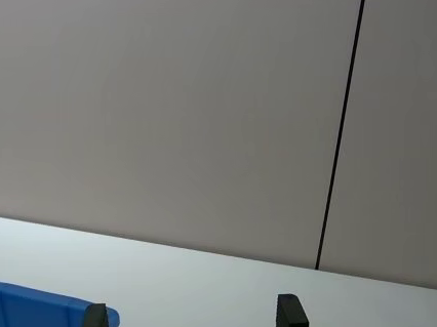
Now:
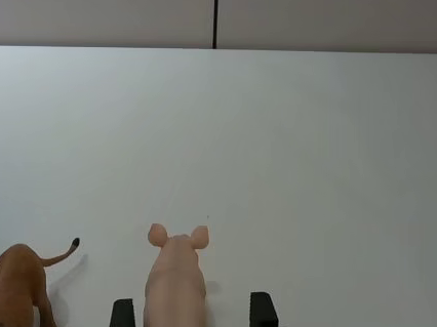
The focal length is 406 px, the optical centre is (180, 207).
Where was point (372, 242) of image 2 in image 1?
out of view
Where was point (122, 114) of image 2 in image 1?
[241, 326]
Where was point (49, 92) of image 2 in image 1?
[180, 294]
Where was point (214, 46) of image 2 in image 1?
[317, 266]
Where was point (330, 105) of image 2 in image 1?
out of view
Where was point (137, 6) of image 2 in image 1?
[256, 227]
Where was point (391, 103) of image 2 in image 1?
out of view
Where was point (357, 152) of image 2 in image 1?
out of view
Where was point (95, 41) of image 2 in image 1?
[216, 246]
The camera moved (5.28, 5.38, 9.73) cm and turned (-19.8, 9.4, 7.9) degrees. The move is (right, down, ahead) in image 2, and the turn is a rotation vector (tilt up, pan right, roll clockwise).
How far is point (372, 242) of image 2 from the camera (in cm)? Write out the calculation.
In image 1: out of view, so can't triangulate
Estimated depth ≈ 25.9 cm
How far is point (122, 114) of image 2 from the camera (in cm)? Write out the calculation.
In image 1: (241, 326)
Lens distortion: small
Without the rotation = (241, 326) rotated by (19.8, -9.4, -7.9) degrees = (178, 178)
Disparity in y = 178 - 114 = 64 px
Pixels from centre = 178 - 207 = -29 px
Depth = (focal length × move down - pixels from centre × move ahead) / disparity = (406 × 5.38 - (-29) × 9.73) / 64 = (2184.28 - (-282.17)) / 64 = 2466.45 / 64 = 38.5 cm
